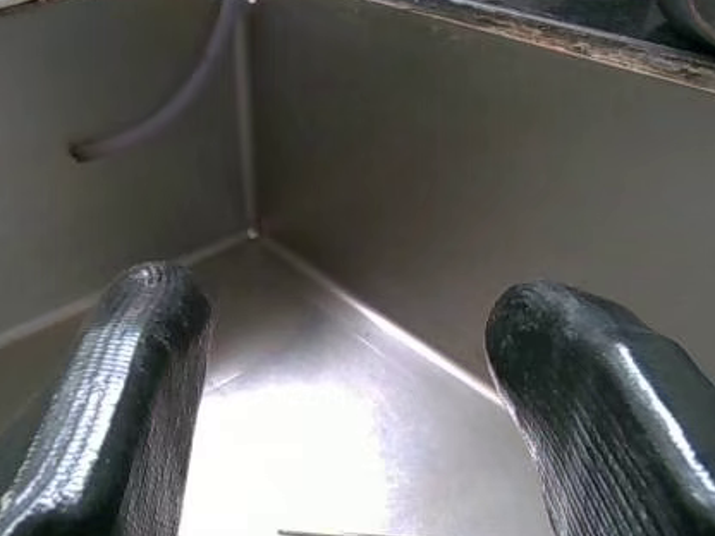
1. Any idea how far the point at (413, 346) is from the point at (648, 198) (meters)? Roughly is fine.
about 0.21 m
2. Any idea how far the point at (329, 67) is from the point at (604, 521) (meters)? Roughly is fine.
about 0.41 m
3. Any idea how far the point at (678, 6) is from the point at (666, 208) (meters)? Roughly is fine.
about 0.09 m
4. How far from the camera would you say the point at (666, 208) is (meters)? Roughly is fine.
about 0.33 m
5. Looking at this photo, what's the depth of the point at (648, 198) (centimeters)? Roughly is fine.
about 33 cm
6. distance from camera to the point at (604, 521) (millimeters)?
about 72 mm
